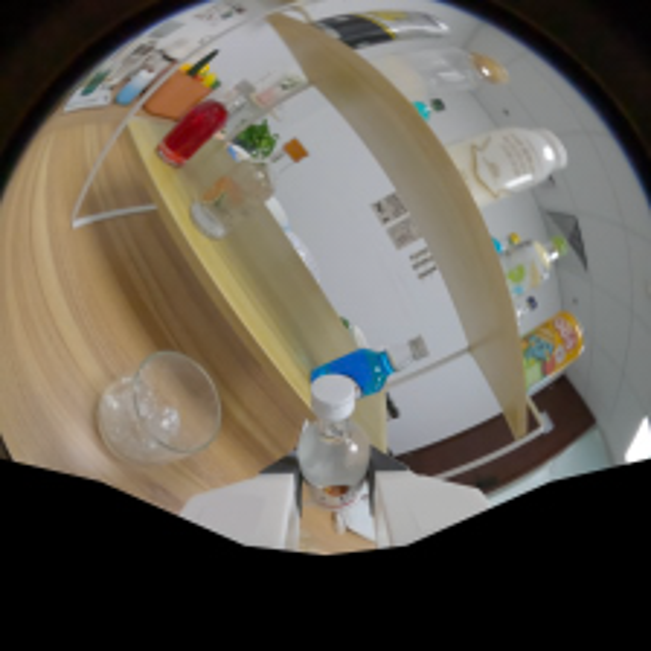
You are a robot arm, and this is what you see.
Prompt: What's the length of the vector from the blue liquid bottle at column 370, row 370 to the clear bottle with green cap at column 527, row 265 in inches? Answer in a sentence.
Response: The distance separating the blue liquid bottle at column 370, row 370 and the clear bottle with green cap at column 527, row 265 is roughly 5.9 inches.

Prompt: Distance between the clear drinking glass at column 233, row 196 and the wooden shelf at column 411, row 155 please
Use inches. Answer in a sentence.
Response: As the crow flies, the clear drinking glass at column 233, row 196 to the wooden shelf at column 411, row 155 is 5.0 inches.

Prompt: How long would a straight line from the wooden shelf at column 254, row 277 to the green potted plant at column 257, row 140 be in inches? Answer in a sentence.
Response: A string stretched from the wooden shelf at column 254, row 277 to the green potted plant at column 257, row 140 would measure 49.9 inches.

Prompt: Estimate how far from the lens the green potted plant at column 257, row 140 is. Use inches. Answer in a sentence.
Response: The distance between the lens and the green potted plant at column 257, row 140 is 40.1 inches.

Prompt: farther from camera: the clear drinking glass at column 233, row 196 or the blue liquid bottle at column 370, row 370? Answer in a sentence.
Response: For the clear drinking glass at column 233, row 196 versus the blue liquid bottle at column 370, row 370, the deeper object is the blue liquid bottle.

